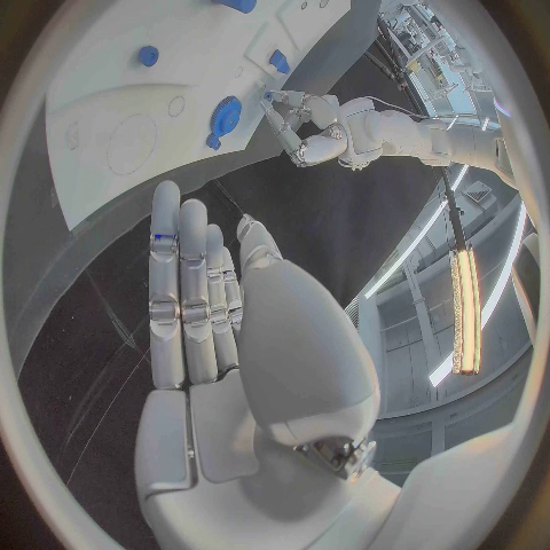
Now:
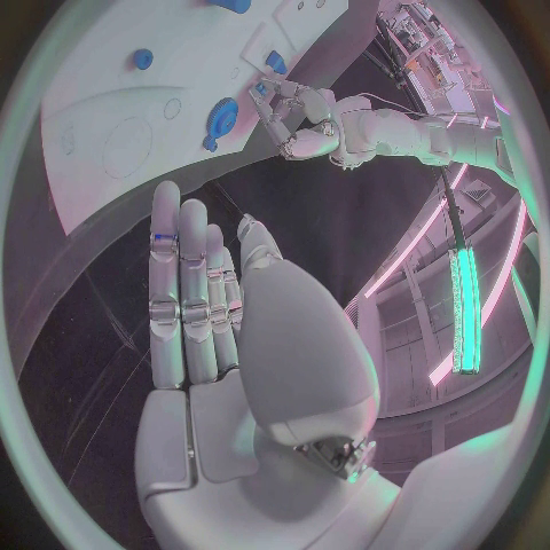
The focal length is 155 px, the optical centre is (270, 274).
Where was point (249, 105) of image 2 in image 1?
[252, 104]
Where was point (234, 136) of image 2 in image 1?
[237, 135]
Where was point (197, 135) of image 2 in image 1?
[201, 133]
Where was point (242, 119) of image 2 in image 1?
[245, 118]
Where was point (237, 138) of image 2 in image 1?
[240, 136]
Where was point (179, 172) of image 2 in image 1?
[182, 170]
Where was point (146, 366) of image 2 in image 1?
[146, 365]
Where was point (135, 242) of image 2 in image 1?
[137, 240]
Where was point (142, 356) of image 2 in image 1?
[142, 355]
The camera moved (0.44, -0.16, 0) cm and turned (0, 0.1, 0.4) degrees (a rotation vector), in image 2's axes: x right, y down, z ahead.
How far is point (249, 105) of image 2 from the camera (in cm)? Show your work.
Match in image 1: (252, 104)
Lens distortion: too large to triangulate
Estimated depth ≈ 23.4 cm
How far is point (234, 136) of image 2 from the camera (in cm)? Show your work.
Match in image 1: (237, 135)
Lens distortion: too large to triangulate
Estimated depth ≈ 28.6 cm
